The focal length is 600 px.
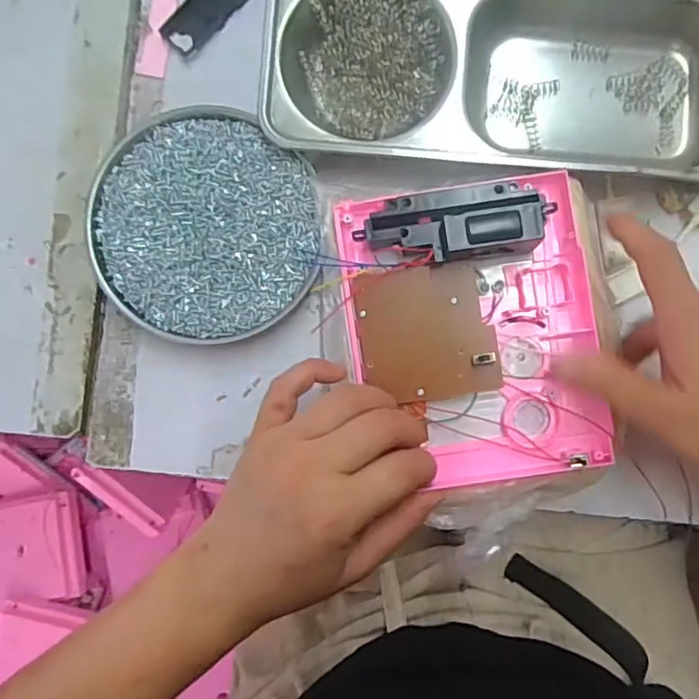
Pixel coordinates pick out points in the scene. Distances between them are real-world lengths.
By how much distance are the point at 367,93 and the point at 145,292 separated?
174 millimetres

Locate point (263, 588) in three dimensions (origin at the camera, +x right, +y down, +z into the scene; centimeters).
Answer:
(-3.9, 11.1, 28.7)

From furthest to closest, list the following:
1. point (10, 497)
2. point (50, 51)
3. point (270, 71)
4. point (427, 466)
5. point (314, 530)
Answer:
point (10, 497) → point (50, 51) → point (270, 71) → point (427, 466) → point (314, 530)

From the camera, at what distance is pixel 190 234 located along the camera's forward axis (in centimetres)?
35.9

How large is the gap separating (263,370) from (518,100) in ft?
0.76

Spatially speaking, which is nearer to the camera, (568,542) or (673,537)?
(568,542)

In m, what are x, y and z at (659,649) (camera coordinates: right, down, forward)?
(0.215, 0.208, 0.396)

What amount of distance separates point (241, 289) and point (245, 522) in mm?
135

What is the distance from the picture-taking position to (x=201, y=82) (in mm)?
381

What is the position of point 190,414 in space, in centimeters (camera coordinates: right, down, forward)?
(-9.5, 3.9, 37.8)

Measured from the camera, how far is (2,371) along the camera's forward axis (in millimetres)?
379

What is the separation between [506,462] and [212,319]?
0.19 m

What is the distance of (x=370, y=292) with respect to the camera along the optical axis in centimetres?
33.2

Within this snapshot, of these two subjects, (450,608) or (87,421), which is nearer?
(87,421)

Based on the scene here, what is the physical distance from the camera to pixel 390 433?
0.29 m

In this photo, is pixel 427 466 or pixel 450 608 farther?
pixel 450 608

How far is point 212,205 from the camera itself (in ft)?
1.18

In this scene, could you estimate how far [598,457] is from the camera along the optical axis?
307mm

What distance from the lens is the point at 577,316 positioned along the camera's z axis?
321 millimetres

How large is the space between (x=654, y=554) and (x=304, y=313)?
0.32m

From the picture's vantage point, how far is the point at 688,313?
25.2cm

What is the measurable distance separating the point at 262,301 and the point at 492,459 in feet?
0.53

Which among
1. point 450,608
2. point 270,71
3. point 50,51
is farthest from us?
point 450,608
